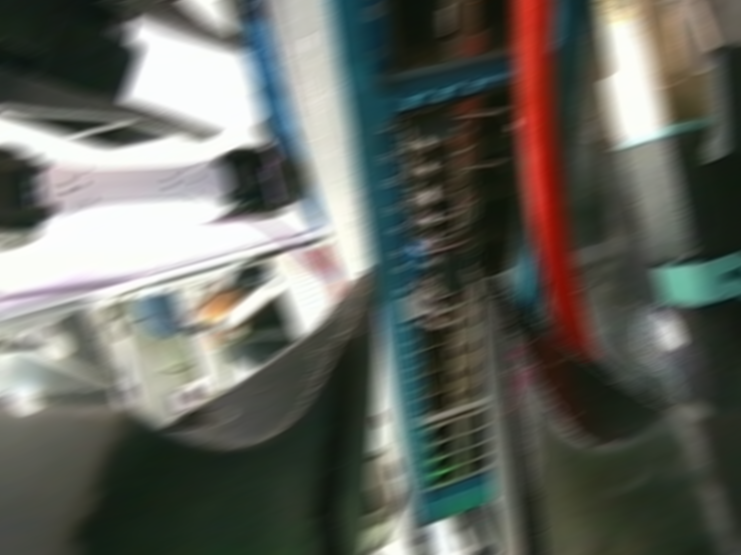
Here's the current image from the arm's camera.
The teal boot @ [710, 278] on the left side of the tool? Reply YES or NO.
NO
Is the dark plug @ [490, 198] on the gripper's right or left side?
That's right.
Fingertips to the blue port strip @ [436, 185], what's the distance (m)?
Something like 0.038 metres.
